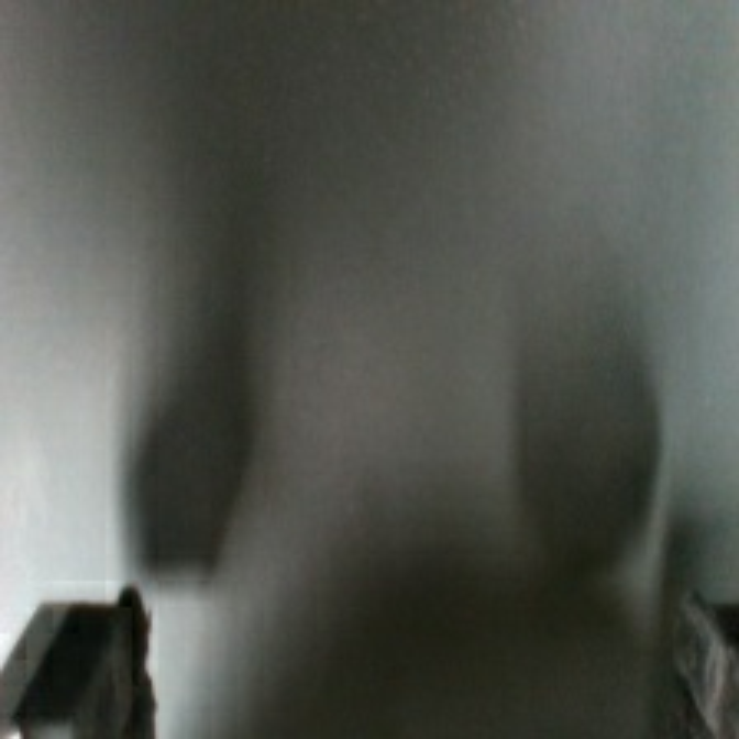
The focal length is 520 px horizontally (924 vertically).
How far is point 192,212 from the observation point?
0.078 meters

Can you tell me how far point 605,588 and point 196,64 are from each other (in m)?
0.085

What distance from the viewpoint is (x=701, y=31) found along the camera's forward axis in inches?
3.02

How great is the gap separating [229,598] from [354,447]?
0.027 m

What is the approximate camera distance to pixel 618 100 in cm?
7.8

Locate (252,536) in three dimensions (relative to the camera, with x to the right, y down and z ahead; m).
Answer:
(-0.021, 0.017, 0.089)

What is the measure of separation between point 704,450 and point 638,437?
0.012 meters

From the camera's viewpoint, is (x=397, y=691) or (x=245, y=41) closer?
(x=245, y=41)

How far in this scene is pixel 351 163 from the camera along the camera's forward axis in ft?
0.256

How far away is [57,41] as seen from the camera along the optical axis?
0.238 feet

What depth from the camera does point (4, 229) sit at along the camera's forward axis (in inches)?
3.04

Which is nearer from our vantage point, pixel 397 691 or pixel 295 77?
pixel 295 77

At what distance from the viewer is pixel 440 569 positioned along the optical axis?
92 mm

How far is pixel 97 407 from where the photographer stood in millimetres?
83

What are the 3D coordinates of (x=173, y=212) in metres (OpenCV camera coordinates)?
(-0.030, -0.013, 0.078)

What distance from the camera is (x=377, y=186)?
3.10 inches

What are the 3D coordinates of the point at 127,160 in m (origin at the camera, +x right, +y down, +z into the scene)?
(-0.036, -0.017, 0.076)
